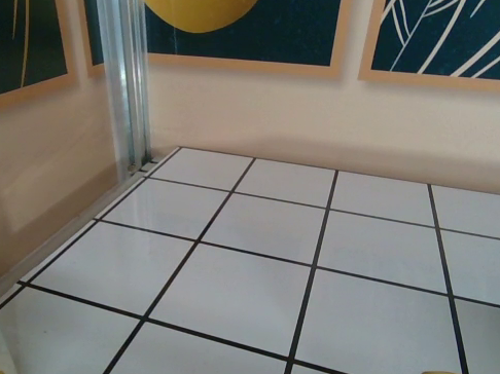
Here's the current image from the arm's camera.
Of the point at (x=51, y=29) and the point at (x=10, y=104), the point at (x=51, y=29) is higher.
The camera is 7.8 inches above the countertop.
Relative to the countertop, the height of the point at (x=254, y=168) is 0.0 inches.
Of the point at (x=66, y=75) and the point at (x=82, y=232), the point at (x=66, y=75) is higher.
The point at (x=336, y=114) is 2.5 inches above the countertop.
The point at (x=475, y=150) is 1.7 inches above the countertop.
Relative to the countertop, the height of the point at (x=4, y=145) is 2.6 inches.
